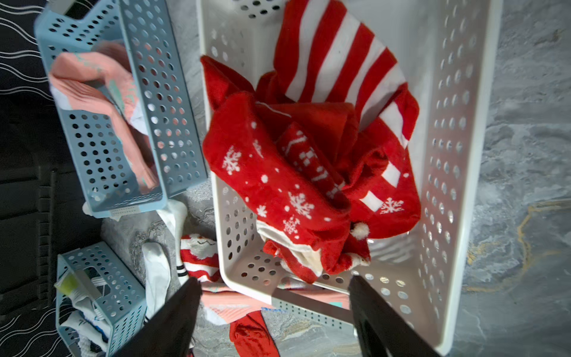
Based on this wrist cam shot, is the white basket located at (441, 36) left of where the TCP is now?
no
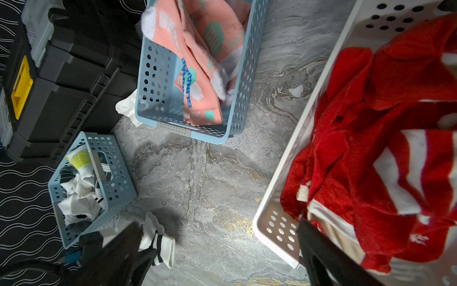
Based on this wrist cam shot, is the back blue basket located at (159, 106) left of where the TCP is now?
yes
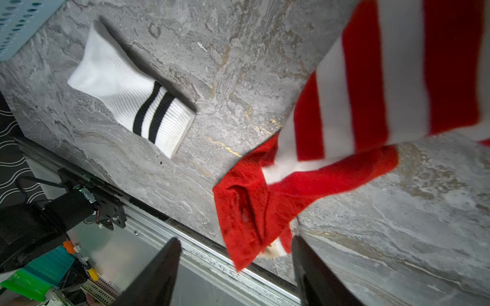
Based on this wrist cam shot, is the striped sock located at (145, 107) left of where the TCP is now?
yes
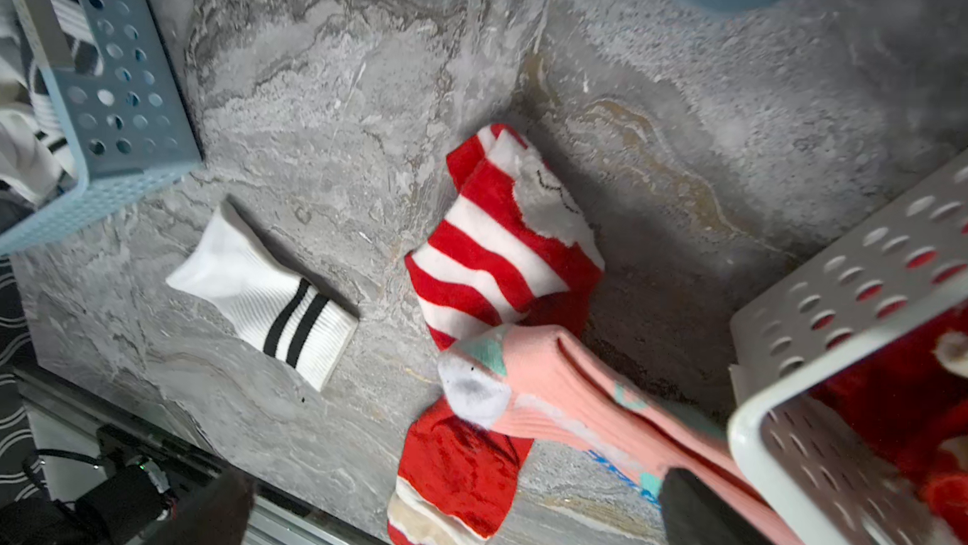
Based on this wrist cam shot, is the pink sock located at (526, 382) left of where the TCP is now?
no
